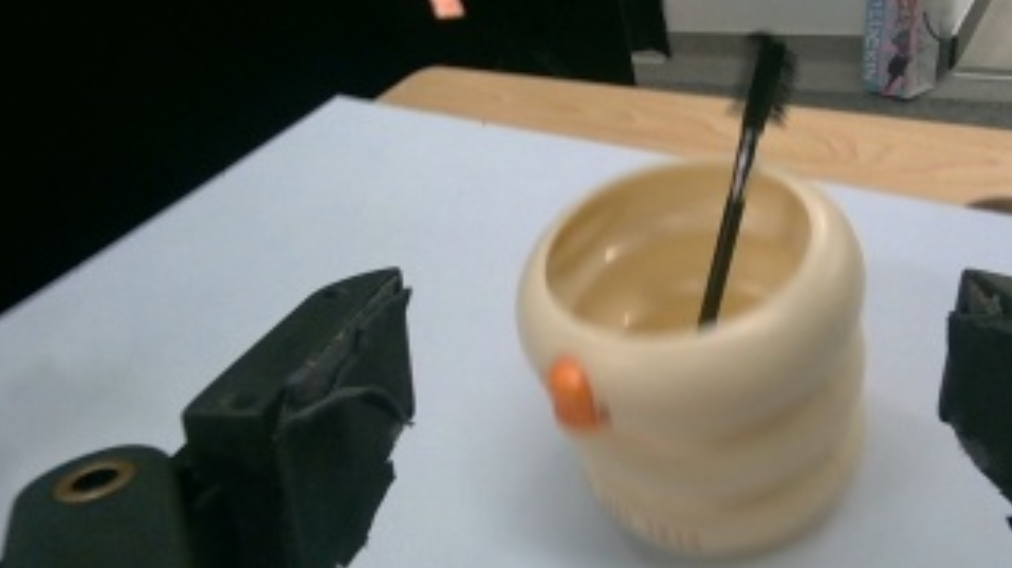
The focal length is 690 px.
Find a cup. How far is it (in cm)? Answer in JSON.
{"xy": [709, 414], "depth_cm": 17.7}
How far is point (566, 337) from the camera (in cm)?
18.7
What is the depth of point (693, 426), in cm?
18.0
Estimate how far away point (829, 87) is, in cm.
159.6
